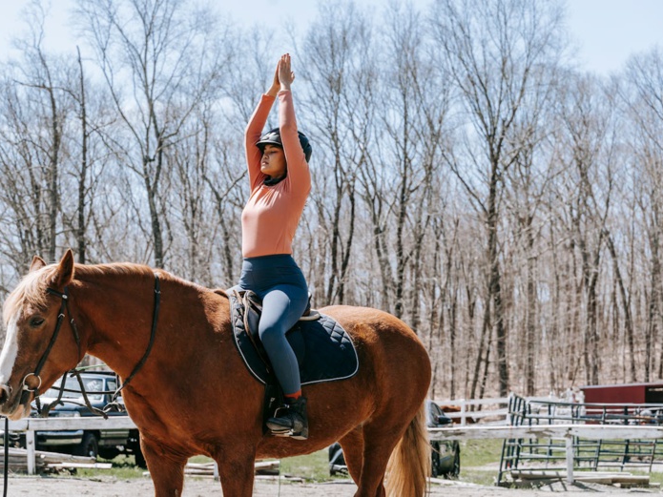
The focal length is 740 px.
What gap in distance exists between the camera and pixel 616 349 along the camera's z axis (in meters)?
40.1

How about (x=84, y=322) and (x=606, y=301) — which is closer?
(x=84, y=322)

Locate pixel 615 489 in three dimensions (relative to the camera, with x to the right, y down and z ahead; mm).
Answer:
(4167, 3539, 10965)

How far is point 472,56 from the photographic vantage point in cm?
3057

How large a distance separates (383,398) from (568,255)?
36816 millimetres

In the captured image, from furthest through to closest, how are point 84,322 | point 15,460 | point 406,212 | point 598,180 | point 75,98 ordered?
point 598,180
point 406,212
point 75,98
point 15,460
point 84,322

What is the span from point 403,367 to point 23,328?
274 centimetres

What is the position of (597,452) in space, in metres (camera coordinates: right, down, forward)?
(4.78, 3.67, 13.44)

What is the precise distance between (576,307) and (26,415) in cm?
3722

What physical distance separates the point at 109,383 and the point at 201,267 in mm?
14880

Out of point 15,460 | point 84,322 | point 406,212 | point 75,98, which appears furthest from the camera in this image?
point 406,212

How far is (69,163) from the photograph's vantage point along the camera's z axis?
2839 centimetres

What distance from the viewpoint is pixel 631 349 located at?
3846 cm

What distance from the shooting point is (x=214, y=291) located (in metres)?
4.63

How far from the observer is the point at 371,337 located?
5.25 metres

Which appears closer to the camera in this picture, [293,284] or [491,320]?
[293,284]

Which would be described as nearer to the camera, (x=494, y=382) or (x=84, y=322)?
(x=84, y=322)

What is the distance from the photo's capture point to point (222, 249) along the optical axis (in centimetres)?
3341

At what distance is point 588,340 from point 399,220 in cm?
1323

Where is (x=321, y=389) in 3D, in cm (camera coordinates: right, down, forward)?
(-6, 90, 471)

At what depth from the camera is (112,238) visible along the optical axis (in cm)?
3450

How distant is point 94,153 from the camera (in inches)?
1145

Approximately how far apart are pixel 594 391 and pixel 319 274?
483 inches
